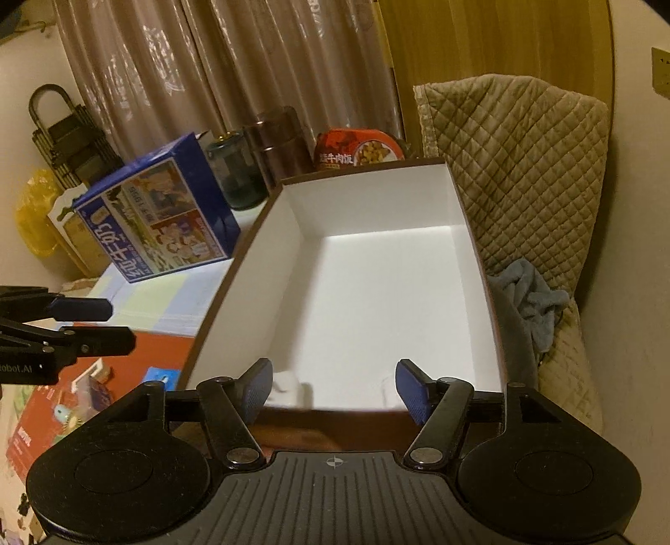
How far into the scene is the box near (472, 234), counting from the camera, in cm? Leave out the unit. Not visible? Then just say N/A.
27.0
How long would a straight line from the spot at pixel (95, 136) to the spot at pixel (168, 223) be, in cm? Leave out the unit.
191.8
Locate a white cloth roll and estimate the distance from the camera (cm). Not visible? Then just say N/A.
N/A
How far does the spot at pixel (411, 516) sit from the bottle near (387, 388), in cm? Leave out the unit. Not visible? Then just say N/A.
27.5
